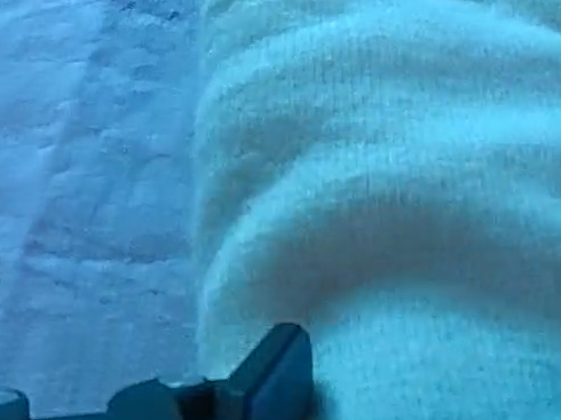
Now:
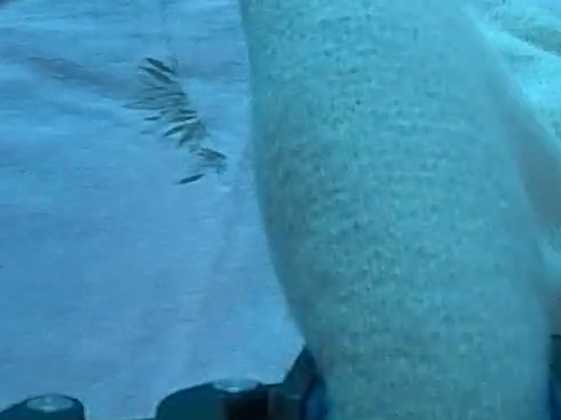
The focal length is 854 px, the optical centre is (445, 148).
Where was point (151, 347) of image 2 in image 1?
out of view
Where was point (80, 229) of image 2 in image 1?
out of view
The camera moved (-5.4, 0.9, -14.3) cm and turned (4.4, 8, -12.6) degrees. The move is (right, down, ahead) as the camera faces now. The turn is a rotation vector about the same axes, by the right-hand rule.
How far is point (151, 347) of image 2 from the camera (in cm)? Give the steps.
Match in image 1: out of view, so can't triangulate
Depth by eye ≈ 24.0 cm
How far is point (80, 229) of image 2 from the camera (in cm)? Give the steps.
Match in image 1: out of view, so can't triangulate
Depth by eye ≈ 25.5 cm
